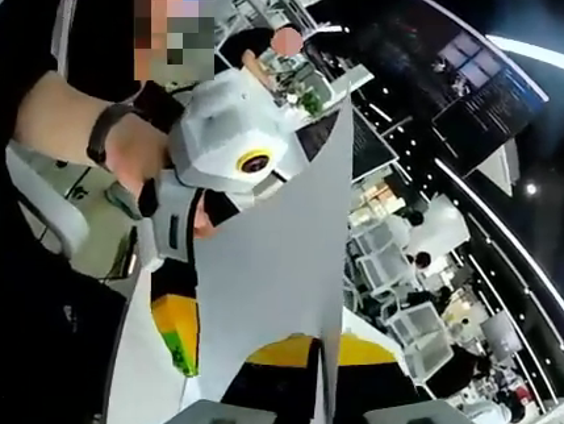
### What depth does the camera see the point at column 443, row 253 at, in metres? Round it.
5.0

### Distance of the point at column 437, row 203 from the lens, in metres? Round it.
5.2

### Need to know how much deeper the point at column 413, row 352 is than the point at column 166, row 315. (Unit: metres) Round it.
2.0

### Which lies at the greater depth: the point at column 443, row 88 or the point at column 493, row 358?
point at column 493, row 358

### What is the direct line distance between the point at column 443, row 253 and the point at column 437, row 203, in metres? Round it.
1.1

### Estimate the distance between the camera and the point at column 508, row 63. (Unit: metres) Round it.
0.5

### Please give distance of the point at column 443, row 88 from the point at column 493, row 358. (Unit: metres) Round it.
3.2

